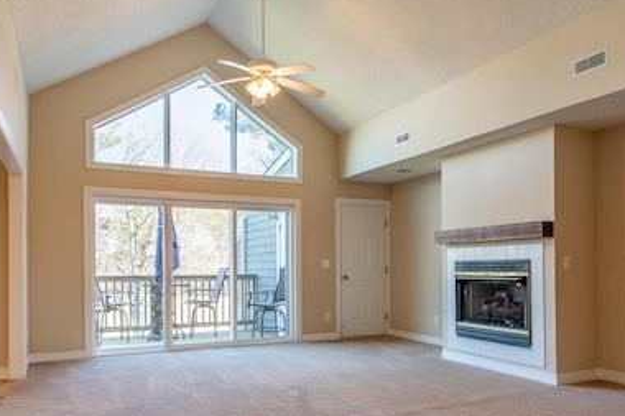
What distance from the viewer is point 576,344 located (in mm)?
4787

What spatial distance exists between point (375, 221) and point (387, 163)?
1.60m

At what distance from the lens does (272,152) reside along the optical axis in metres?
7.47

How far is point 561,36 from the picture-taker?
14.6 ft

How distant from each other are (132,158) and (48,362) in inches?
103

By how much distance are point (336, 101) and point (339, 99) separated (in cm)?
8

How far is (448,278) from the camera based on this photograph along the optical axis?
235 inches

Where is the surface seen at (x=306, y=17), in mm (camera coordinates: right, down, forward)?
(-62, -2098, 5990)

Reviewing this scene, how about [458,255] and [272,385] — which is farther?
[458,255]

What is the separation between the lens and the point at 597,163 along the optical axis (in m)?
5.12

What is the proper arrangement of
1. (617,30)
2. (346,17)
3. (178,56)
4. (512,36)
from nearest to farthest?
(617,30), (512,36), (346,17), (178,56)

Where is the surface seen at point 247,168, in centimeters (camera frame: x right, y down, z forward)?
(-90, -52, 723)

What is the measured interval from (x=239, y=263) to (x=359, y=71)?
2955 millimetres

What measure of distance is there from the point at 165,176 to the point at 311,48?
242 centimetres

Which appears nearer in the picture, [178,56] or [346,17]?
[346,17]

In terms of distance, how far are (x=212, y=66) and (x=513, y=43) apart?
3972mm

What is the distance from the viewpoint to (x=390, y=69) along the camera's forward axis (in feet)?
19.6

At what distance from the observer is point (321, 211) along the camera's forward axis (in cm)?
762

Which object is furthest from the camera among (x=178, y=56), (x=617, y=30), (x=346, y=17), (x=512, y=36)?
(x=178, y=56)

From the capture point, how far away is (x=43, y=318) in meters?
5.85

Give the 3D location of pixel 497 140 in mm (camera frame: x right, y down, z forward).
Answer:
(1922, -682, 5436)

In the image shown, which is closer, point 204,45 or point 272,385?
point 272,385

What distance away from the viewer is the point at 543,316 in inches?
188
